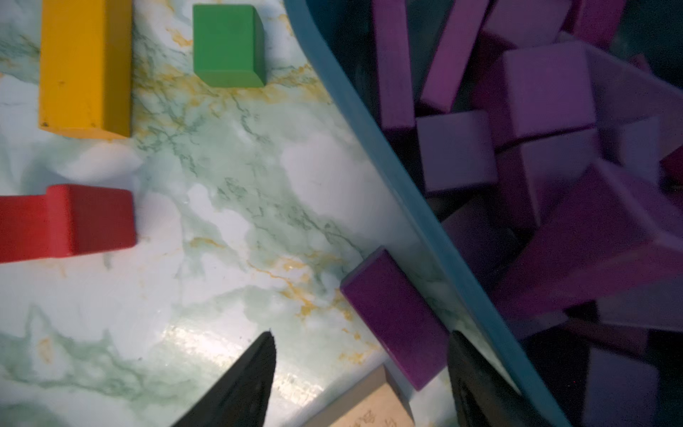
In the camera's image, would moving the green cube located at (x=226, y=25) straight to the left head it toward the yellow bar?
yes

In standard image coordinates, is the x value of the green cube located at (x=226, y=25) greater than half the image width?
no

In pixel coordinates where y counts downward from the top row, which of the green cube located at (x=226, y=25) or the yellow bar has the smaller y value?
the green cube

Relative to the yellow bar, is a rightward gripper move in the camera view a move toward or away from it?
away from

